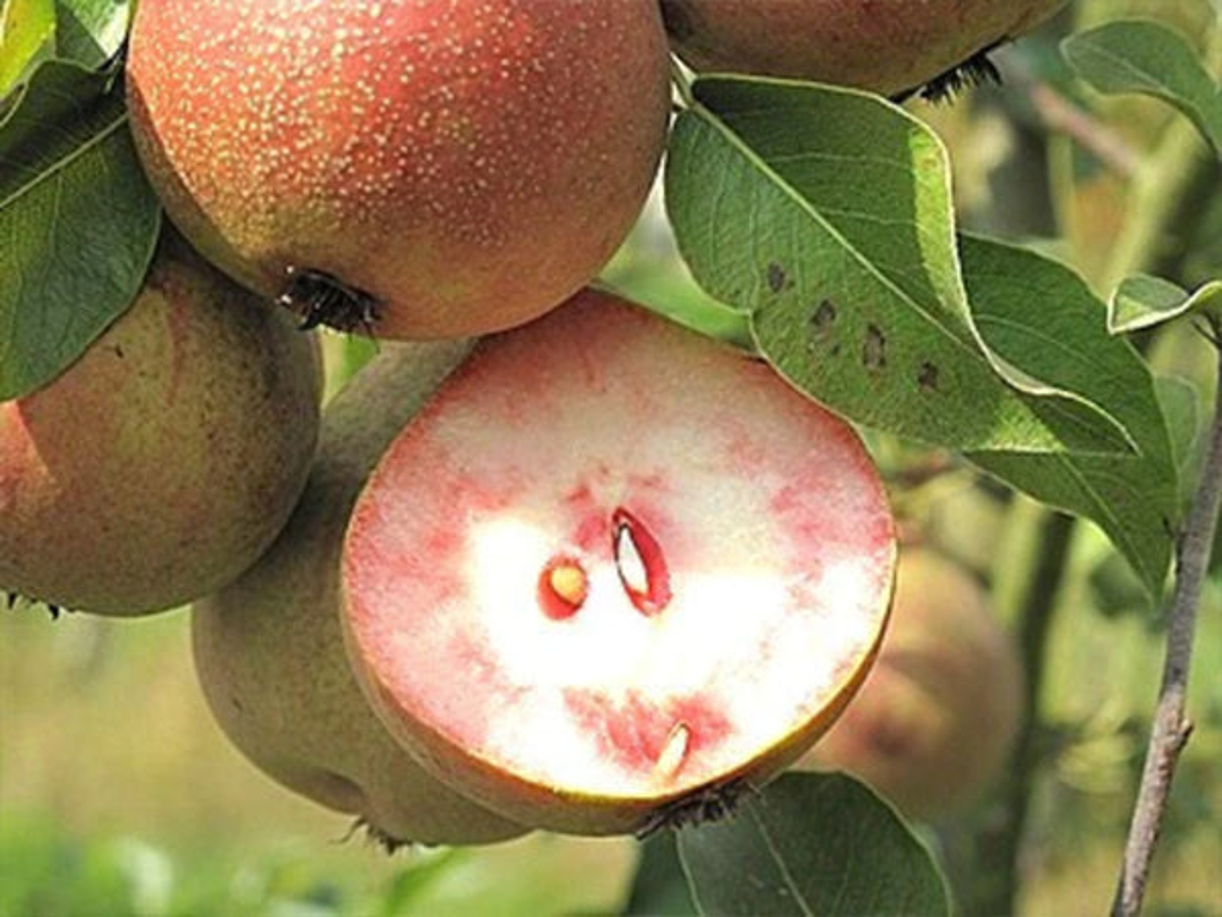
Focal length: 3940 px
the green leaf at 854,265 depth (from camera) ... 44.9 centimeters
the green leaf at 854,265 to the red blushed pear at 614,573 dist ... 4.6 centimeters
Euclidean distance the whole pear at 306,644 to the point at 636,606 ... 5.4 centimeters
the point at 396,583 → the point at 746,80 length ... 7.0 centimeters
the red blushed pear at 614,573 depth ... 45.8 centimeters
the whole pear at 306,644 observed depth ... 49.0 centimeters
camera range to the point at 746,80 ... 44.8 centimeters
